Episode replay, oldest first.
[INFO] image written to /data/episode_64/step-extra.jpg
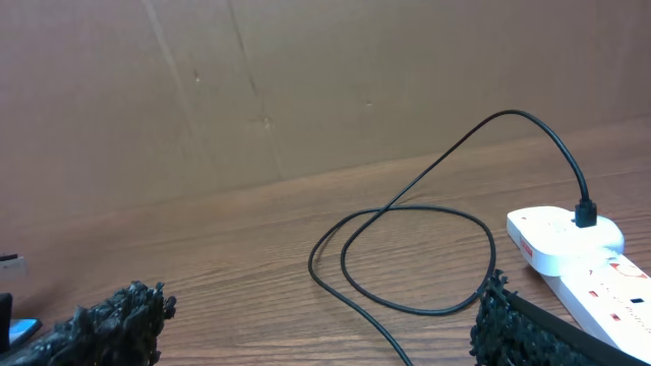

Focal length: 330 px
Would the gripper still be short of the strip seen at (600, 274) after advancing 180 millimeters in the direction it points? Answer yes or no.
No
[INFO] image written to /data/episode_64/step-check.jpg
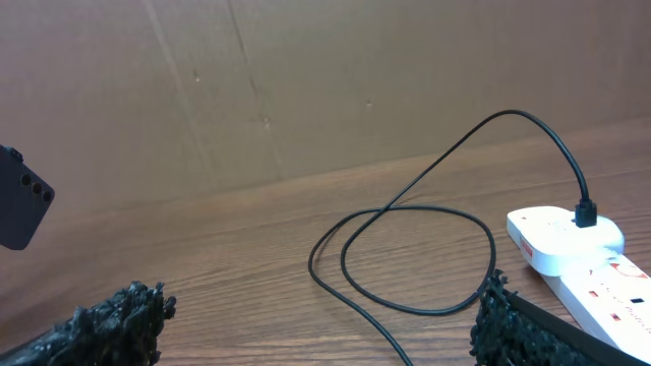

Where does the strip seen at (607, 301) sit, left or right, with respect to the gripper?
Right
